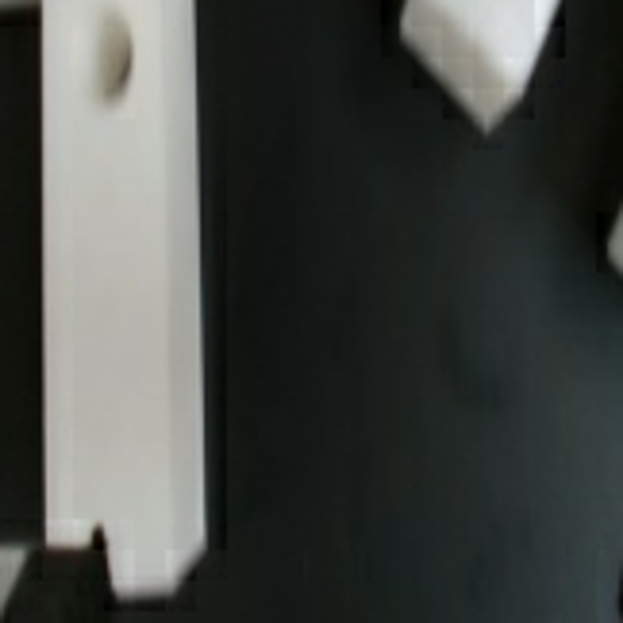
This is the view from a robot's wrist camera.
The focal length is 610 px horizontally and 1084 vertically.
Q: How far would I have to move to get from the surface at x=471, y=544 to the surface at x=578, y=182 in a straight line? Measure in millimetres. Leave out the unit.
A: 66
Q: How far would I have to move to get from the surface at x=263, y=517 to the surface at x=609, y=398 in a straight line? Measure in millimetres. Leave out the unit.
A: 99
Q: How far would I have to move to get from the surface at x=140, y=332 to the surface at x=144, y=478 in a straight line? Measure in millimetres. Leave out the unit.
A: 20
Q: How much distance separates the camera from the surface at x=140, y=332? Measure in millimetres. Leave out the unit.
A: 150
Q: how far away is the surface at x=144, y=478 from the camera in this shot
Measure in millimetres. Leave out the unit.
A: 147
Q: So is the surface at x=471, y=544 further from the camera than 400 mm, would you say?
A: No
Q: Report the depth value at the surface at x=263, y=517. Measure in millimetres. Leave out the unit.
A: 175
